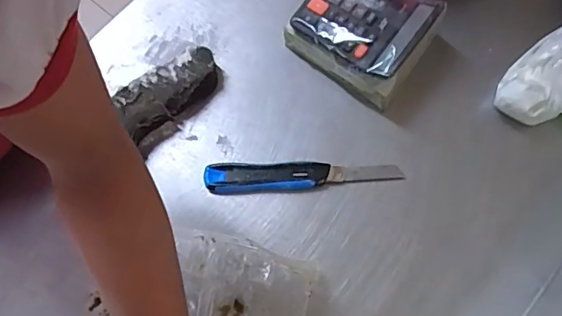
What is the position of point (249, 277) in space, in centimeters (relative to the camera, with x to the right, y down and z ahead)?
(-3.5, 13.6, 52.3)

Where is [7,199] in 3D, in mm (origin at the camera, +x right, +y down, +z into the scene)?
(-325, 50, 564)

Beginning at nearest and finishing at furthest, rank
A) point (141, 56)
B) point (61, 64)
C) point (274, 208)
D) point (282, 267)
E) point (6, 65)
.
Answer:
point (6, 65), point (61, 64), point (282, 267), point (274, 208), point (141, 56)

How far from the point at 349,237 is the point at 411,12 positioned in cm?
28.1

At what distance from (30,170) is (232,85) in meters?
0.264

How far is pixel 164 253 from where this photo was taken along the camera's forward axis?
1.264ft

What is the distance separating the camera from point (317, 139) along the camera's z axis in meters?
0.586

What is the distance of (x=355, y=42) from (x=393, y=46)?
0.053m

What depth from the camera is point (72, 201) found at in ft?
1.173

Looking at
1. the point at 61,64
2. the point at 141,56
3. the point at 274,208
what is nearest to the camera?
the point at 61,64

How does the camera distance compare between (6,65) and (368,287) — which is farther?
(368,287)

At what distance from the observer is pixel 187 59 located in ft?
1.925

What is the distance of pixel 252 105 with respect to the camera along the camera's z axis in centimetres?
60.6

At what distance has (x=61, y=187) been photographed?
35.3 centimetres

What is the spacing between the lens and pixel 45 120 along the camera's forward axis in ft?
1.061

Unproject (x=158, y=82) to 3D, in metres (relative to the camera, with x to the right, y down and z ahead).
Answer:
(-0.149, -0.092, 0.578)

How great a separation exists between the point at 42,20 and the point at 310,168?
1.167 ft

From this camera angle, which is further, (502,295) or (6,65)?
(502,295)

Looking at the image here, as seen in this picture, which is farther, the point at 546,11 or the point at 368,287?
the point at 546,11

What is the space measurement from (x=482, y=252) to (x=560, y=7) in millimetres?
371

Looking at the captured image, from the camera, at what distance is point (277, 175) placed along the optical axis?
55.8 centimetres

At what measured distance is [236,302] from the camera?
1.705ft

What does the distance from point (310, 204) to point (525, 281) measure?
0.268 meters
